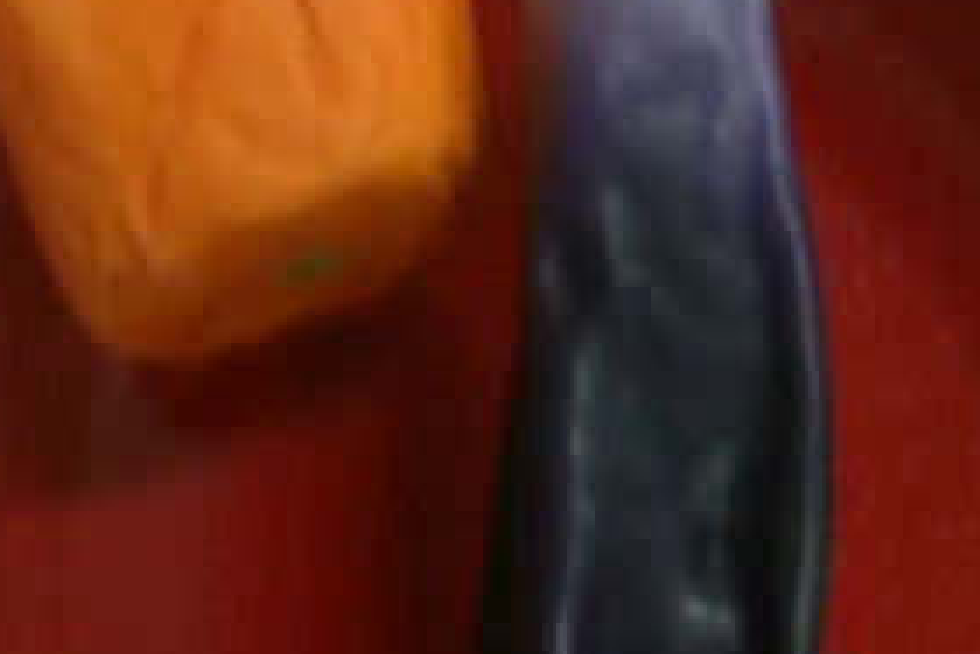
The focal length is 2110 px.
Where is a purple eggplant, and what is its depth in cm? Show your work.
Pixel: (659, 519)
Opposite edges: (524, 350), (825, 345)
Apparent size = √((825 - 524)² + (350 - 345)²) = 301 px
Actual size ≈ 2.5 cm
Depth = focal length × actual size / apparent size = 2110 × 2.5 / 301 = 17.5 cm
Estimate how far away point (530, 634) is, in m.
0.17
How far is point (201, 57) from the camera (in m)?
0.22
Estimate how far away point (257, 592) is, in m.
0.26
